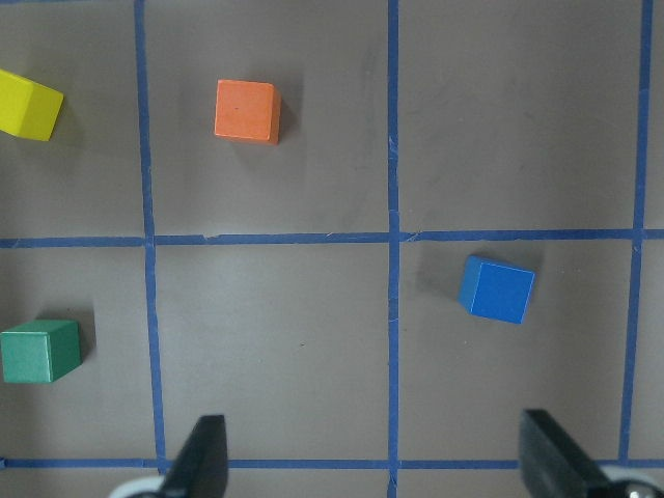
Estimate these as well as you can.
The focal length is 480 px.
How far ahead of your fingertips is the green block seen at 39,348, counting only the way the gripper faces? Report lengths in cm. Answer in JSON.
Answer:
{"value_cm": 28.3}
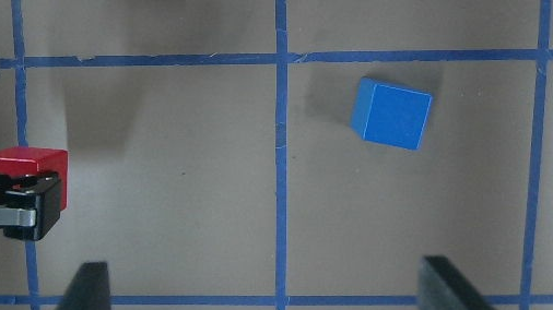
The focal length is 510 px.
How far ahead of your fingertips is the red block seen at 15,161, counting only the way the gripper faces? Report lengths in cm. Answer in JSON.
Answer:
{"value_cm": 20.1}
